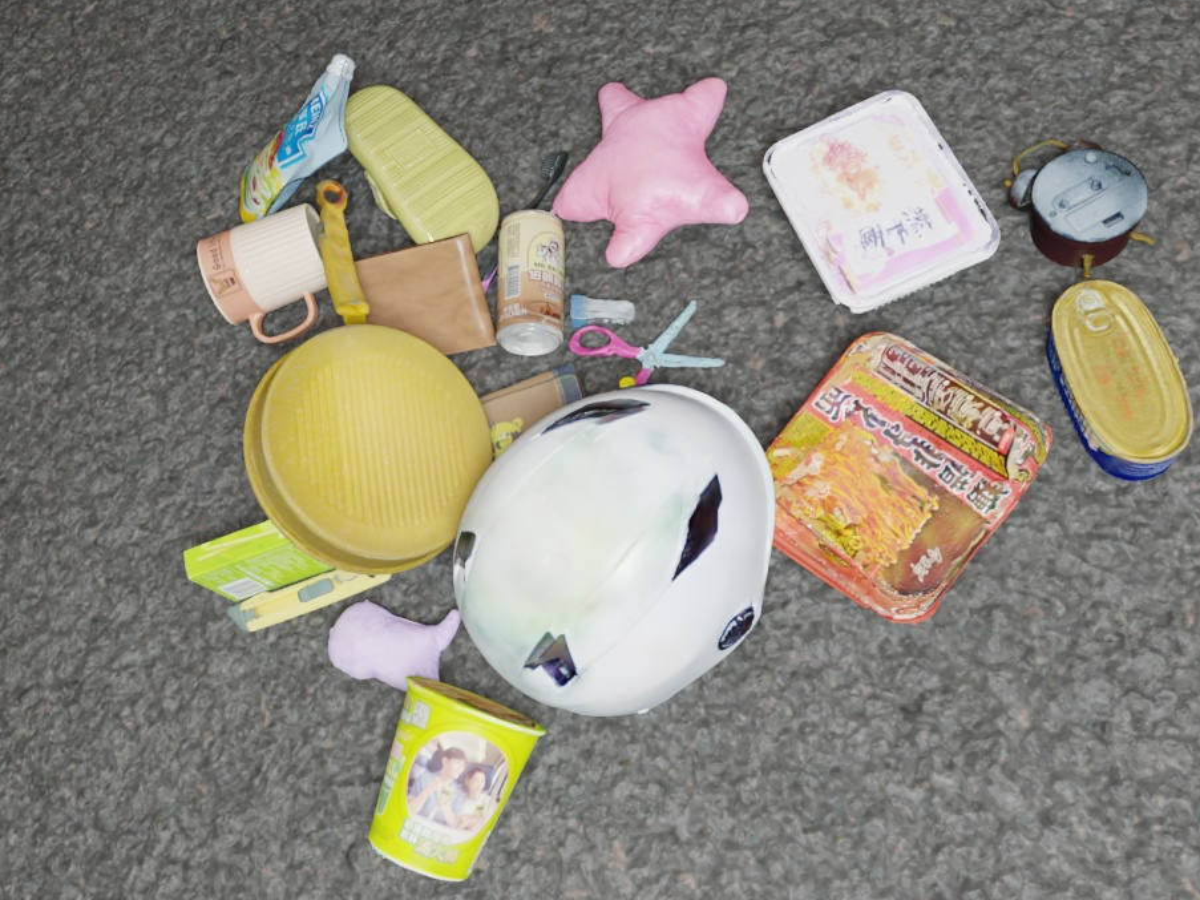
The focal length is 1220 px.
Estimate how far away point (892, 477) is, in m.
0.863
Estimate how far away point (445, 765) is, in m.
0.844
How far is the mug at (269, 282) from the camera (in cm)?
112.2
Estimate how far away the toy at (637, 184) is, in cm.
106.5
